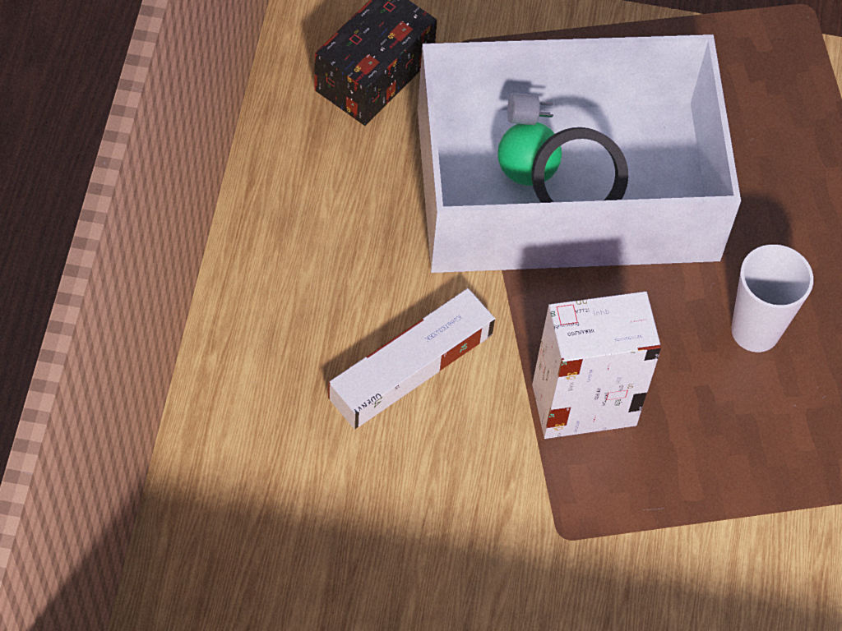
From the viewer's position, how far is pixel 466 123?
2257 mm

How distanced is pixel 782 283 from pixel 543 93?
13.16 inches

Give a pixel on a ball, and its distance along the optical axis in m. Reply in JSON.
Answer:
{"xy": [525, 151], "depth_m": 2.171}

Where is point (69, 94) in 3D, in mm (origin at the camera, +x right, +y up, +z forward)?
(-518, 325, 3125)

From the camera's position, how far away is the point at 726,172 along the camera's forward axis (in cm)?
212.0

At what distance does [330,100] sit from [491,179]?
194 millimetres

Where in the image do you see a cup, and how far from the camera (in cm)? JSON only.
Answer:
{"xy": [772, 286], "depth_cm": 212.6}

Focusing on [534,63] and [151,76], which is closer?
[151,76]

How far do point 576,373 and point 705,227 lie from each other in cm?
25.8

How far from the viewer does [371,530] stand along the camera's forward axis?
2035 mm

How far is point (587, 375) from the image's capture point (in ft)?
6.482

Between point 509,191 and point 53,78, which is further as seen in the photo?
point 53,78

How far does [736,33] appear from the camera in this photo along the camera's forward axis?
2333 mm

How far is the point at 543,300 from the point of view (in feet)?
7.096

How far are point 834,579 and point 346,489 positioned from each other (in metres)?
0.476

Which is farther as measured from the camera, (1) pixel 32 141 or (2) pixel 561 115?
(1) pixel 32 141

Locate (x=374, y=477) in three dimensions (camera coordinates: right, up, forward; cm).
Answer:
(-4.5, -15.8, 206.1)

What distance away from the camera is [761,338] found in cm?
211.2

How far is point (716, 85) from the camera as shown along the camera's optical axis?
2153 mm
